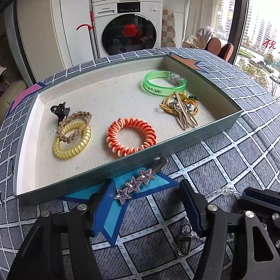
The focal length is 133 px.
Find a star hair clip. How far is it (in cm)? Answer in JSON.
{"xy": [134, 185], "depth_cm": 11.8}
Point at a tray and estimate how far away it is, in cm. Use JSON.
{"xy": [85, 86], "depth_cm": 22.3}
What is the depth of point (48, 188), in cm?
8.7
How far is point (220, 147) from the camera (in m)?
0.149
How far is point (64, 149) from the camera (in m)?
0.141
